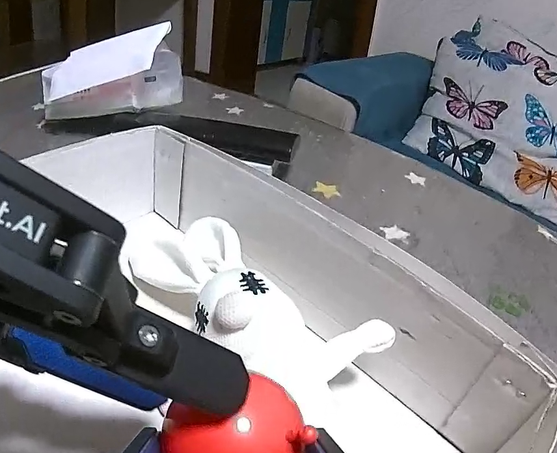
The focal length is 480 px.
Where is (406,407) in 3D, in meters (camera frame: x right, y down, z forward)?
(0.065, 0.087, 0.224)

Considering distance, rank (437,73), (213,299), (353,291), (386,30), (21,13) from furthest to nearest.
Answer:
1. (21,13)
2. (386,30)
3. (437,73)
4. (353,291)
5. (213,299)

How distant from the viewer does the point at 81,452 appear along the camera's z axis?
0.587 ft

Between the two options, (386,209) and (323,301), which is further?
(386,209)

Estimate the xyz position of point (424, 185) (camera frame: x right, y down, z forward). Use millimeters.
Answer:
(140, -43, 454)

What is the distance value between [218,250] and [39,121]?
1.131ft

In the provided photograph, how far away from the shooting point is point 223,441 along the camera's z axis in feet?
0.389

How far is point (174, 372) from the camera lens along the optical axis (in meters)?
0.117

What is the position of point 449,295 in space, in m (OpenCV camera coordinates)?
(0.075, 0.028, 0.201)

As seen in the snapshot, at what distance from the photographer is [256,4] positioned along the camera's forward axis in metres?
2.427

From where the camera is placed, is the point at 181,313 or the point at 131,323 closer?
the point at 131,323

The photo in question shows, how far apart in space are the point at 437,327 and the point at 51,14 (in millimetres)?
4192

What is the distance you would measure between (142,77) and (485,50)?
1344mm

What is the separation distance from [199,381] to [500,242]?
346 millimetres

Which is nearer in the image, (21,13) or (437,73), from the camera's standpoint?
(437,73)

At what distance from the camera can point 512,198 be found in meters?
1.252

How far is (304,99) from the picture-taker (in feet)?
4.072

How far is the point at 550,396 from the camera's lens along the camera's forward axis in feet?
0.536

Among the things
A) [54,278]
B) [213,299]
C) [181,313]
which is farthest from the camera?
[181,313]

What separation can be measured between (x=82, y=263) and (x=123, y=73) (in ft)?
1.196

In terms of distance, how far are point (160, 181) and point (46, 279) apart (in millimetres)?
254

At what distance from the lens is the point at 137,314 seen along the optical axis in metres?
0.110

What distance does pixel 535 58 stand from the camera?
1344 millimetres
